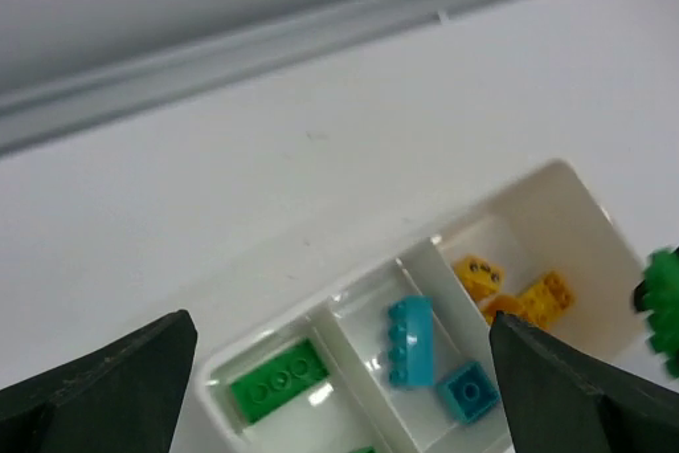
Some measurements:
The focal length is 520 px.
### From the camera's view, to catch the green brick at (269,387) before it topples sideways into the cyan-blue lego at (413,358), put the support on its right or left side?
right

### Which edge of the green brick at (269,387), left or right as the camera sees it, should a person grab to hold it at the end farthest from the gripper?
left

